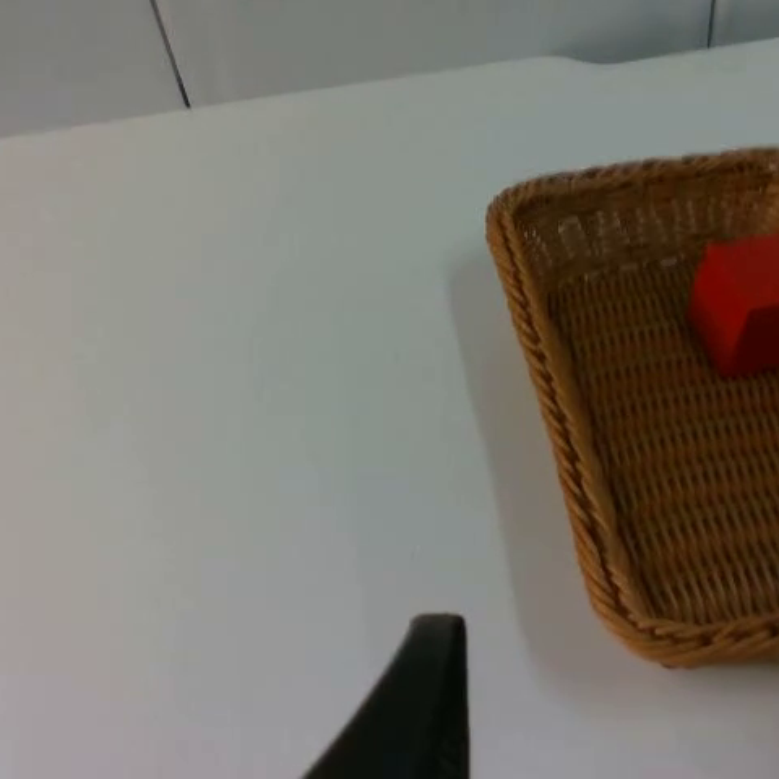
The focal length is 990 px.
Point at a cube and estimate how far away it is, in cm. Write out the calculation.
Location: (761, 302)
Endpoints: (752, 238), (776, 371)
Size in the image = √((776 − 752)² + (371 − 238)²) = 135 px
Physical size ≈ 6.8 cm
Distance from the camera = focal length × physical size ÷ size in the image = 990 × 6.8 ÷ 135 = 49.9 cm
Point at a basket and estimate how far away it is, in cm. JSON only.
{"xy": [536, 374], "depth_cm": 44.8}
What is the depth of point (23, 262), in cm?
62.1
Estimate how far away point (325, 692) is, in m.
0.422
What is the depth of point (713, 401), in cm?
49.8
